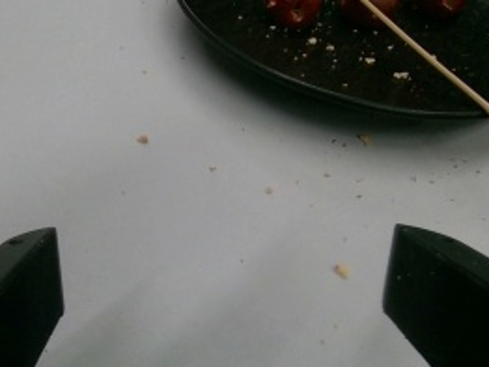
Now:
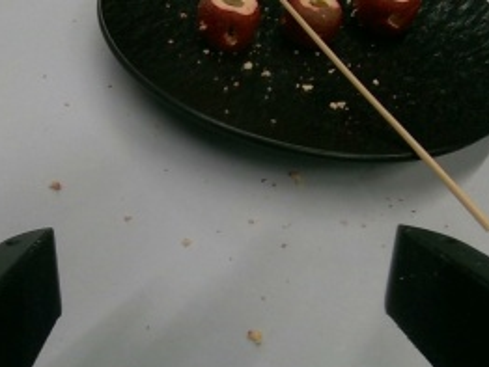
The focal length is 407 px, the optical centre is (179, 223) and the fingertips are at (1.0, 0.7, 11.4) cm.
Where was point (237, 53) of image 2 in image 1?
[301, 30]
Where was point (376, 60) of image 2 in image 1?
[430, 39]
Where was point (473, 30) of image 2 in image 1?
out of view
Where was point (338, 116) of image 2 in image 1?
[403, 84]
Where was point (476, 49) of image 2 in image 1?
out of view
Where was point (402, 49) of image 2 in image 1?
[455, 30]
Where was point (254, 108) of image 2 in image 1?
[325, 75]
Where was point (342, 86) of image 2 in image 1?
[402, 60]
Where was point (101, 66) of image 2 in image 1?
[175, 39]
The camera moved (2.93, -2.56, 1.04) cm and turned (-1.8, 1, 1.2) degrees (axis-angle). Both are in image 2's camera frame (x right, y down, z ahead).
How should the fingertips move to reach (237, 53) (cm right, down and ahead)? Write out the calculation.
In image 1: (301, 30)
Lens distortion: small
Without the rotation = (301, 30) rotated by (1.8, -1, -1.2) degrees = (291, 13)
Parallax in x = 291 - 237 = 54 px
Pixels from centre = 291 - 179 = 112 px
Depth = (focal length * move right - pixels from centre * move ahead) / parallax = (407 * 2.93 - 112 * 1.04) / 54 = (1192.51 - 116.48) / 54 = 1076.03 / 54 = 19.9 cm
Right of the camera ≈ 2.9 cm
Down from the camera ≈ -8.4 cm
Offset = (right, down, depth) - fingertips = (2.9, -8.4, 19.9) - (1.0, 0.7, 11.4) = (1.9, -9.1, 8.5) cm
Is that point where the fingertips would close? no
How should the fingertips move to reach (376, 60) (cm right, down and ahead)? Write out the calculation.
In image 1: (430, 39)
Lens distortion: small
Without the rotation = (430, 39) rotated by (1.8, -1, -1.2) degrees = (420, 20)
Parallax in x = 420 - 376 = 44 px
Pixels from centre = 420 - 179 = 241 px
Depth = (focal length * move right - pixels from centre * move ahead) / parallax = (407 * 2.93 - 241 * 1.04) / 44 = (1192.51 - 250.64) / 44 = 941.87 / 44 = 21.4 cm
Right of the camera ≈ 10.4 cm
Down from the camera ≈ -8.7 cm
Offset = (right, down, depth) - fingertips = (10.4, -8.7, 21.4) - (1.0, 0.7, 11.4) = (9.4, -9.4, 10.0) cm
Is that point where the fingertips would close? no
